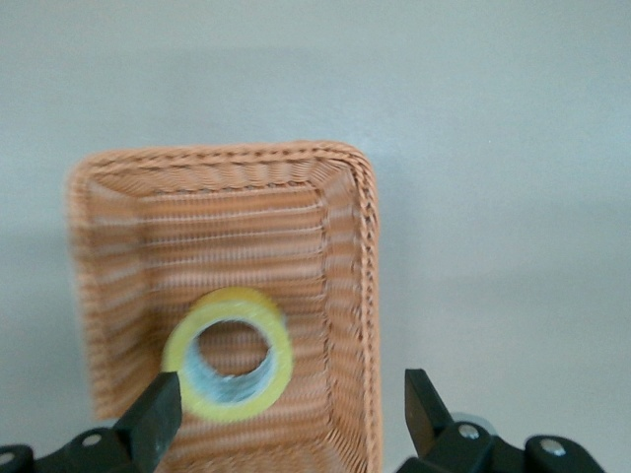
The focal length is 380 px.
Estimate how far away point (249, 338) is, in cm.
38.1
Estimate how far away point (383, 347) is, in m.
0.404
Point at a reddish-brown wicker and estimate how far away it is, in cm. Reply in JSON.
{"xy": [174, 224], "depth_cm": 35.5}
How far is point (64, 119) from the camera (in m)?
0.337
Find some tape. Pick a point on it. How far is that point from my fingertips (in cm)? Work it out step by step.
Where the fingertips would meet: pixel (292, 376), depth ≈ 16.4 cm
Tape: pixel (218, 398), depth ≈ 34.4 cm
Ahead = object depth - fingertip depth = 34.4 - 16.4 = 18.0 cm
Right of the fingertips ≈ -7.9 cm
Down from the fingertips ≈ 8.6 cm
Distance = √(ahead² + right² + down²) = √(18.0² + (-7.9)² + 8.6²) = 21.5 cm
